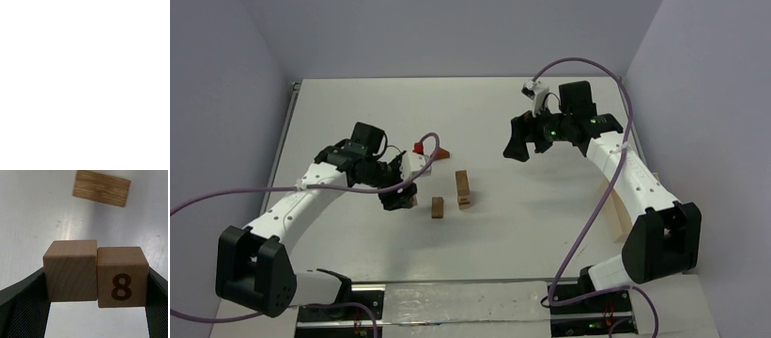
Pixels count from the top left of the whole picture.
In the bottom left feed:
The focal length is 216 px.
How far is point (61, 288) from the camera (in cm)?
12.6
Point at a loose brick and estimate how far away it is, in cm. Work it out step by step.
Location: (101, 187)
Edge pixels: (74, 182), (127, 194)
Span in the image = sqrt((127 - 74)^2 + (194 - 182)^2) = 54 px
Physical span: about 5.9 cm
Distance from the camera = focal length * physical span / span in the image = 216 * 5.9 / 54 = 23.6 cm
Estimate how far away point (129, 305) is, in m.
0.131
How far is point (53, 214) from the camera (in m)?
0.252
